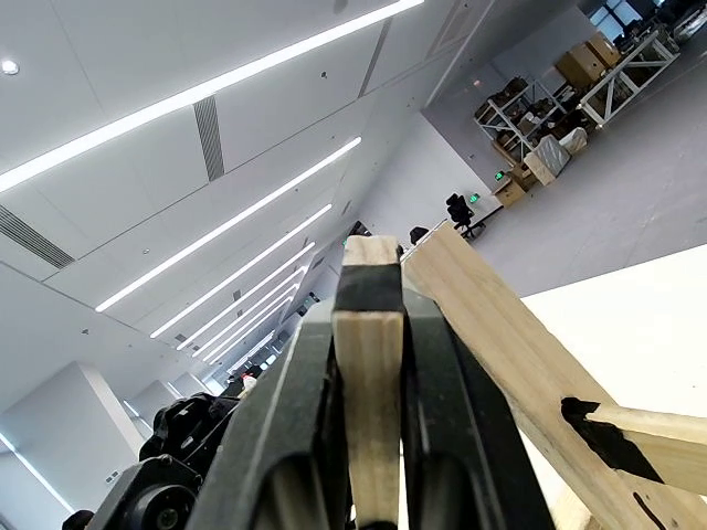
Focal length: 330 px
Query: What's the camera's distance to the spot at pixel [685, 430]?
A) 5.3 centimeters
B) 10.4 centimeters
Result: B) 10.4 centimeters
Query: How much farther from the camera is the spot at pixel [582, 404] than the spot at pixel [387, 286]?
A) 6.5 centimeters
B) 3.3 centimeters
Result: A) 6.5 centimeters
Query: Give me the range from the camera to the spot at pixel [412, 269].
A) 15.7 centimeters
B) 4.7 centimeters
C) 10.5 centimeters
D) 7.0 centimeters
Result: A) 15.7 centimeters
Query: What's the distance from my viewpoint to the spot at pixel [671, 401]?
A) 26.8 centimeters
B) 15.0 centimeters
C) 48.1 centimeters
Result: A) 26.8 centimeters
